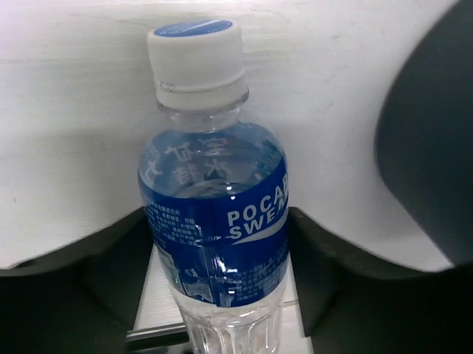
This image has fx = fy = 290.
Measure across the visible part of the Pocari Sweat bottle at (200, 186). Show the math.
Real size ≈ 6.1 cm
Opposite edges: (140, 186), (287, 186)
Size in pixels = 287 - 140 = 147 px
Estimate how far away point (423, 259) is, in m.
0.266
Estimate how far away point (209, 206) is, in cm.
10.4
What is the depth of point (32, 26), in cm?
10.5
